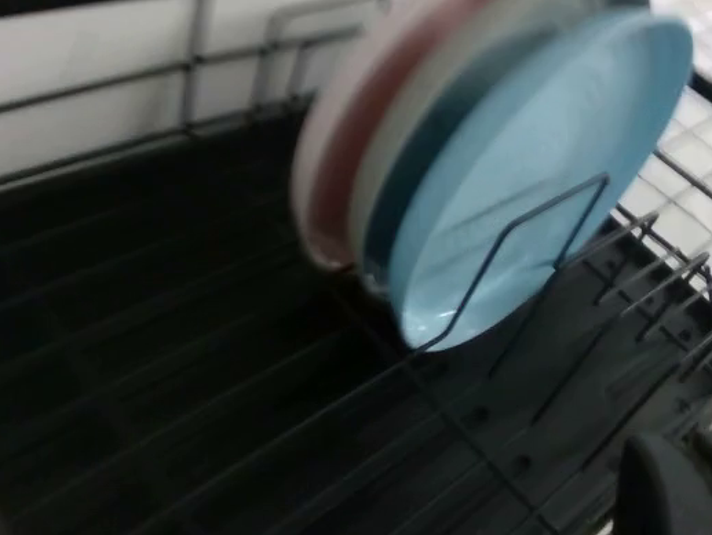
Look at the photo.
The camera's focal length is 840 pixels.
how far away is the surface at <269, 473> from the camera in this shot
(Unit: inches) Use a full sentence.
The camera is separated from the surface at <269, 473> by 15.6 in.

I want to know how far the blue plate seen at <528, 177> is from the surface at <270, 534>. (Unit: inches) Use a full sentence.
The blue plate seen at <528, 177> and the surface at <270, 534> sit about 8.1 in from each other.

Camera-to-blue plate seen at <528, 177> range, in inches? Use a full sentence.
Looking through the camera, the blue plate seen at <528, 177> is about 16.0 in away.

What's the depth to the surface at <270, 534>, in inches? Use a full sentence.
The camera depth at the surface at <270, 534> is 14.5 in.

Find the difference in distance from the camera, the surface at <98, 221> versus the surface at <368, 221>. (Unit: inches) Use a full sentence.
Seen from the camera, the surface at <98, 221> lies further off than the surface at <368, 221> by about 4.1 in.

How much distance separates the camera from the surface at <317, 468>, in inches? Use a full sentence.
Looking through the camera, the surface at <317, 468> is about 15.9 in away.

